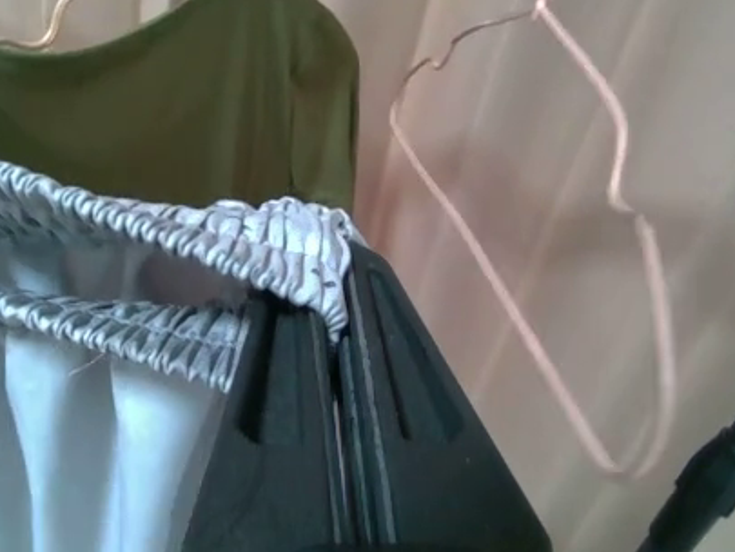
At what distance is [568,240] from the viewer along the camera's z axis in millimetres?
593

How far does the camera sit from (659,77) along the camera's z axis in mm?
508

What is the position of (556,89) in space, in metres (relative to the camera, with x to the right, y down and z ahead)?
(0.158, -0.158, 0.530)

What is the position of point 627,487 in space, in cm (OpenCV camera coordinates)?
(29.3, 24.3, 71.5)

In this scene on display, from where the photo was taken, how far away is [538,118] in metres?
0.544

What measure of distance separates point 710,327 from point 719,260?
0.237ft

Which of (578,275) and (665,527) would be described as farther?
(578,275)

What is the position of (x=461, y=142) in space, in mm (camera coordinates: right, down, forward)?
(86, -124, 569)

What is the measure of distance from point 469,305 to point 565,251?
113 millimetres

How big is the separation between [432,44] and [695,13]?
0.643ft

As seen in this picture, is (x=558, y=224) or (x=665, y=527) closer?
(x=665, y=527)

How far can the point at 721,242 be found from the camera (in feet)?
1.835

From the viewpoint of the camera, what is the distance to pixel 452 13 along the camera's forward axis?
518 mm

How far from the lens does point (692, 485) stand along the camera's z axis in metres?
0.399

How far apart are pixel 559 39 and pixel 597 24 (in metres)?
0.029

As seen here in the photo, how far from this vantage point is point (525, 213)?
0.590 metres

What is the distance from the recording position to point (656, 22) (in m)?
0.490

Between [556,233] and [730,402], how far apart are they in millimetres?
251

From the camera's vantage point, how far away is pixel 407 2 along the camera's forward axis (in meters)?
0.521

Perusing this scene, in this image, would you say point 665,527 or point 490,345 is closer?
point 665,527

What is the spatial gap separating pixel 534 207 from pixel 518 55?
0.141 m
